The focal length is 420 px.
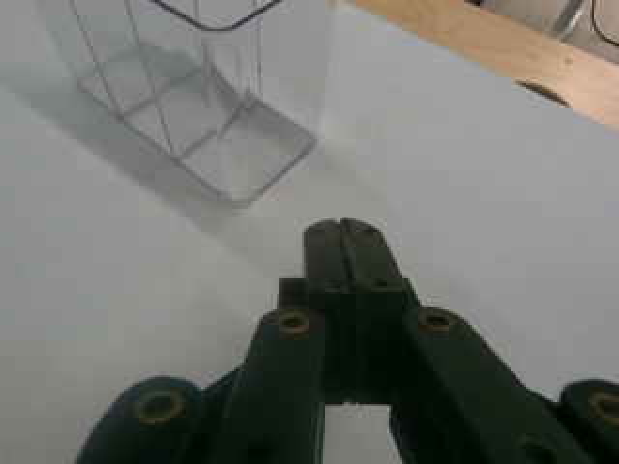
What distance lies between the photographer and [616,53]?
1348 mm

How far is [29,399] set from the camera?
0.462 feet

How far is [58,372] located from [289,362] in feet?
0.407

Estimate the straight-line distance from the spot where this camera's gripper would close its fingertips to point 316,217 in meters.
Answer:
0.077

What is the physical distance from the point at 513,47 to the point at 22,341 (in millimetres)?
339

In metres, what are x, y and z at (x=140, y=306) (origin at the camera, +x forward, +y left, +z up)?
(0.161, 0.065, -0.029)

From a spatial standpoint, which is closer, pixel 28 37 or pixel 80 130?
pixel 80 130

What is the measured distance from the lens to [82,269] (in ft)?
0.548

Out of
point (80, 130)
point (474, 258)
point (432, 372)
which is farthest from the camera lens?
point (80, 130)

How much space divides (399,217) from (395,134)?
0.052 m

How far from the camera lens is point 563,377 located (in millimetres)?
159

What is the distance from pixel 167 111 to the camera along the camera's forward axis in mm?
167

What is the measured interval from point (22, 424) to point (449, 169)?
204 millimetres

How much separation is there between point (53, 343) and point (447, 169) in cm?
18.7

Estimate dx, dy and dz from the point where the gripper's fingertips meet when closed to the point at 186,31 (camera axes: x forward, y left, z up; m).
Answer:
(0.008, 0.042, 0.065)

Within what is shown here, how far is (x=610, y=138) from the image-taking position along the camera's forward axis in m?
0.229

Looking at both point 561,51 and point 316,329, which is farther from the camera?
point 561,51

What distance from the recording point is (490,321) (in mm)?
168

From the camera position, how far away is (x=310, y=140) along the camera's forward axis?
0.205 meters

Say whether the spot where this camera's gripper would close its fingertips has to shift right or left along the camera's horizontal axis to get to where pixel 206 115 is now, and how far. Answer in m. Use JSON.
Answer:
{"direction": "left", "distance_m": 0.043}

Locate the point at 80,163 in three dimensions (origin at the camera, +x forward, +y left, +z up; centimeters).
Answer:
(19.6, 10.8, 3.2)

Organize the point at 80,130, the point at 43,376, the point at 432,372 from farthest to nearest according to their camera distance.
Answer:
1. the point at 80,130
2. the point at 43,376
3. the point at 432,372

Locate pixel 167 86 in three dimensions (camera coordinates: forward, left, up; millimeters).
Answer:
(152, 52, 54)

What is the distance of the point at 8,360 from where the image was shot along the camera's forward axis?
14.7 cm

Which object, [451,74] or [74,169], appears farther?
[451,74]

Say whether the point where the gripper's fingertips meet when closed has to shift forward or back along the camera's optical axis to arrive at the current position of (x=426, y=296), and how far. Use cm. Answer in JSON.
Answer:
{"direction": "forward", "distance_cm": 5.9}

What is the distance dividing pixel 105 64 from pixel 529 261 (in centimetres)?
20.2
